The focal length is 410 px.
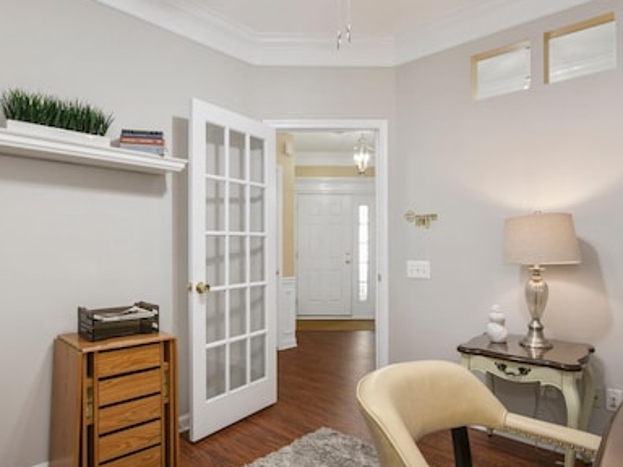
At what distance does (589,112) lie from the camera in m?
2.53

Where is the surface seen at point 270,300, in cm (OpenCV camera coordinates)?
(-33, 51, 300)

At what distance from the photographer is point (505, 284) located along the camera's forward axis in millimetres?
2751

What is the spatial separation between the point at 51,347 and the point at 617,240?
3055 mm

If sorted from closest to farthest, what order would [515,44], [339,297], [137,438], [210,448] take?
[137,438] < [210,448] < [515,44] < [339,297]

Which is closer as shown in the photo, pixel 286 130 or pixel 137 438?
pixel 137 438

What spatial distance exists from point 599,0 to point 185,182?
2591mm

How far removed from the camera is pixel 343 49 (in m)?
3.20

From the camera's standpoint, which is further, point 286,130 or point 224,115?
point 286,130

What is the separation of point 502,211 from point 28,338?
2842mm

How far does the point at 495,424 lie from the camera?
1326 mm

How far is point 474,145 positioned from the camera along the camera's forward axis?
292 cm

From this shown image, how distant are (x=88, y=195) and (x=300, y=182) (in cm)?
454

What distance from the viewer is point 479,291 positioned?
2.85 meters

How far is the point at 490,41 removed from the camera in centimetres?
289

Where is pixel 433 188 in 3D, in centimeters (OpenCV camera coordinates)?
(85, -31, 307)

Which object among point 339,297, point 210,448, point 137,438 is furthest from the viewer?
point 339,297

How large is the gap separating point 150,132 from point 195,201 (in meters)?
0.48

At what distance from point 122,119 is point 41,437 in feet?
5.80

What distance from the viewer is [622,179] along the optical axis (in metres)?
2.42

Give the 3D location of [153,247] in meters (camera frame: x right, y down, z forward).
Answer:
(-0.99, 0.09, 2.40)

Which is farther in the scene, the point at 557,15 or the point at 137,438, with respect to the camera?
the point at 557,15

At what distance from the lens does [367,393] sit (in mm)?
1052
